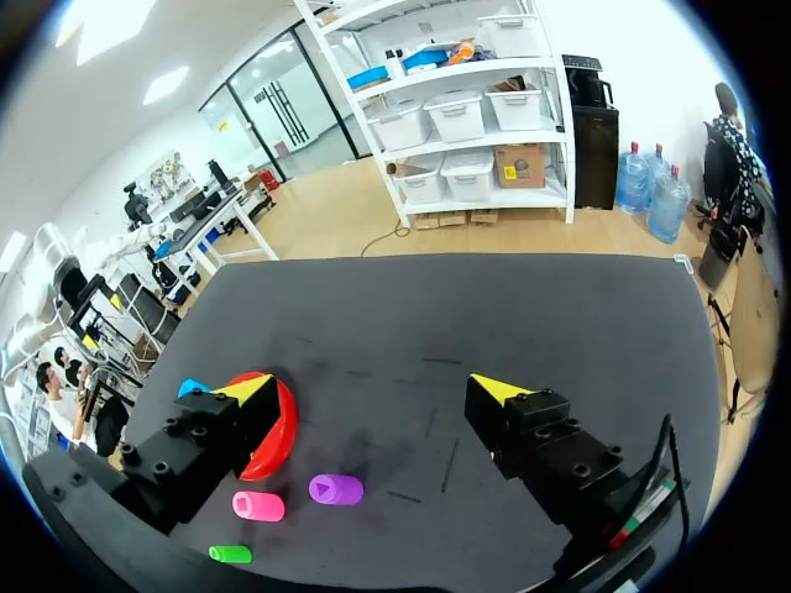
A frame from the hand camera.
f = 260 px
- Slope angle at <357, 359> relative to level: 0°
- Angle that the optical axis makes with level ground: 46°
